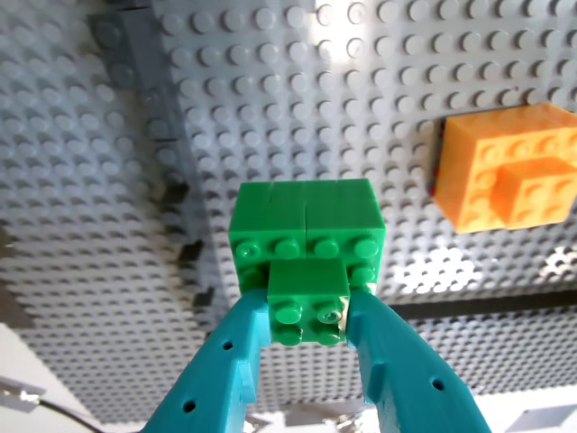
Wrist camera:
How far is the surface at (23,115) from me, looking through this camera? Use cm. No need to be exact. 10 cm.
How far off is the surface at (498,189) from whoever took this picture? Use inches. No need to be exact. 4 in.
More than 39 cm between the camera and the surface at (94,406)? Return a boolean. False
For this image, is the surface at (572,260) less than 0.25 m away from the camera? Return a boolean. True
